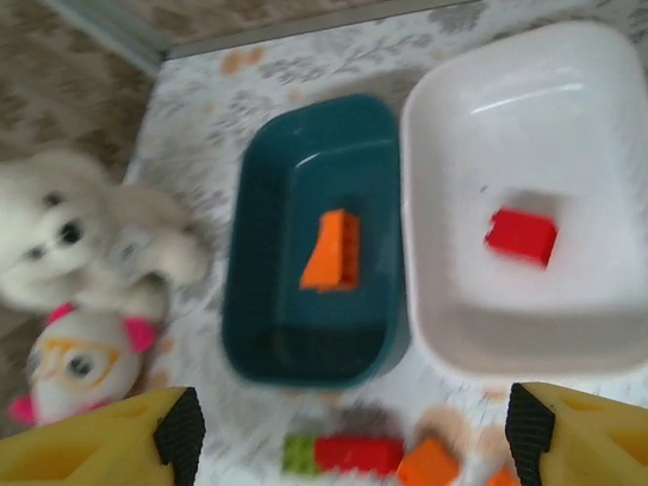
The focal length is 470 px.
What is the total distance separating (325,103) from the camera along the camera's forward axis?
0.410 meters

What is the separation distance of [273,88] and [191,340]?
303mm

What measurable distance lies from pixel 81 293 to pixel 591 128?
493 mm

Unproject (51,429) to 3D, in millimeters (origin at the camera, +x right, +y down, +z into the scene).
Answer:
(-42, 29, 75)

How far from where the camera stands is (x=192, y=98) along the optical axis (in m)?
0.636

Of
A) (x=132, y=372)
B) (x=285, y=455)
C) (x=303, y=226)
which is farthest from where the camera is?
(x=132, y=372)

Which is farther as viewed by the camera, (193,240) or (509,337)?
(193,240)

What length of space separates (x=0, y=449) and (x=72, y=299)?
458 millimetres

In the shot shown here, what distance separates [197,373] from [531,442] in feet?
1.497

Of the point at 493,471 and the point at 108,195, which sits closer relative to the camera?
the point at 493,471

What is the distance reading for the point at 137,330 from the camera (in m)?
0.516

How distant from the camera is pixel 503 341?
33.9 centimetres

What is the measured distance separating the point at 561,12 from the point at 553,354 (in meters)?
0.290

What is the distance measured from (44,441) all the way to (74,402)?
47.9 centimetres

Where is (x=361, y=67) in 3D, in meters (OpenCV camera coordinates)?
(0.040, -0.187, 0.488)

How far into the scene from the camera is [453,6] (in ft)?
1.466

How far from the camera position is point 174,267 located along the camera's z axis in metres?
0.509

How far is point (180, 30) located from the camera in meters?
0.691

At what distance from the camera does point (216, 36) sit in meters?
0.677

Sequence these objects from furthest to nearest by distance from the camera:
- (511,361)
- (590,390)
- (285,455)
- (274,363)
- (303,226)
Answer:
(303,226), (274,363), (285,455), (511,361), (590,390)

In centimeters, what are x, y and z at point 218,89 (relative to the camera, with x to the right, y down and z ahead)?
(-13.7, -20.0, 61.0)

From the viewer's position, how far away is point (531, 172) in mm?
359
